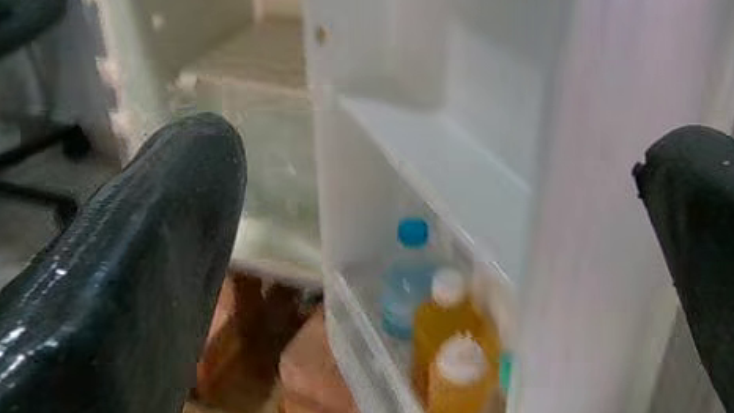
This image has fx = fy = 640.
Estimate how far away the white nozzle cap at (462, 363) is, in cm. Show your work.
Real size ≈ 3.7 cm
Edges: (443, 344), (477, 378)
Apparent size = √((477 − 443)² + (378 − 344)²) = 48 px
Depth = focal length × real size ÷ apparent size = 640 × 3.7 ÷ 48 = 49.3 cm
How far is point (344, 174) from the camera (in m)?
0.635
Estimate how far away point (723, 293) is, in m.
0.081
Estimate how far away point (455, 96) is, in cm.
50.7
